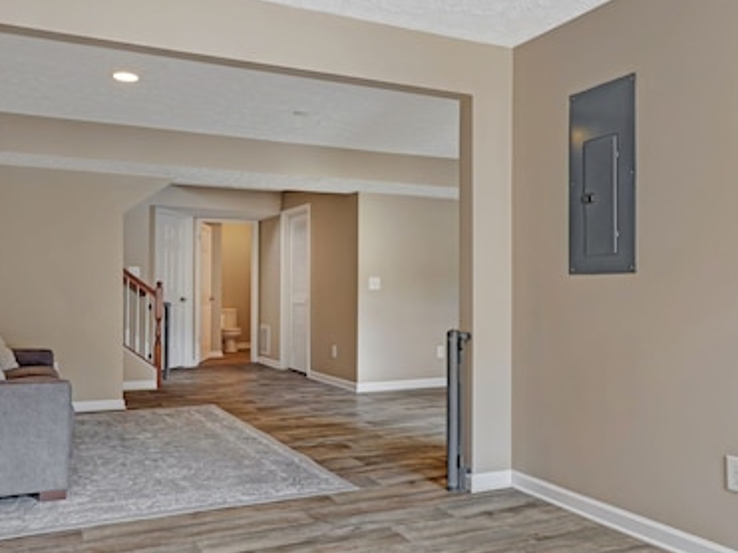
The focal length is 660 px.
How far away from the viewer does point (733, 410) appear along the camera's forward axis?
2577 millimetres

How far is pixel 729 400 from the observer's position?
259 centimetres

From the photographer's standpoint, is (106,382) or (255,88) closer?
(255,88)

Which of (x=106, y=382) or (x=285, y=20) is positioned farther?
(x=106, y=382)

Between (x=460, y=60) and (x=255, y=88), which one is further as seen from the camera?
(x=255, y=88)

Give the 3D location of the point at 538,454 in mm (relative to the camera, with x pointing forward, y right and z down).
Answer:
(3507, 877, 935)

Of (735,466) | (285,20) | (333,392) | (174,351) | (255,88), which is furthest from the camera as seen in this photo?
(174,351)

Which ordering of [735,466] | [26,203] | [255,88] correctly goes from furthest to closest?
[26,203] → [255,88] → [735,466]

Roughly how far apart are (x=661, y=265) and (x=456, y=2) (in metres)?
1.46

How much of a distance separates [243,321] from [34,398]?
28.4 ft

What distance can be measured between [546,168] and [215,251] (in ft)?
25.7

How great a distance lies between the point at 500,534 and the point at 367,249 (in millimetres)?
4561

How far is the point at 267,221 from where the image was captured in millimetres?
9363

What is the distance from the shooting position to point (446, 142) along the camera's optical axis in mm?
5957

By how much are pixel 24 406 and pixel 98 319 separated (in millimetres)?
2731

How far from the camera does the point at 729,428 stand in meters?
2.59

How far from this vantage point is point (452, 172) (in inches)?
265

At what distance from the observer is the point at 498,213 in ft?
12.0

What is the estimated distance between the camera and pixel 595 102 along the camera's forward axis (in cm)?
320

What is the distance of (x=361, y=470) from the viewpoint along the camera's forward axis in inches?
155

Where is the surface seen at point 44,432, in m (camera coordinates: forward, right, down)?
(3.19, -1.63, 0.78)

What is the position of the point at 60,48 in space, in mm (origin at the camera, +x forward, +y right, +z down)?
(3522, -1658, -1219)

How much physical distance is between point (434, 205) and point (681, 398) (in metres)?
5.10
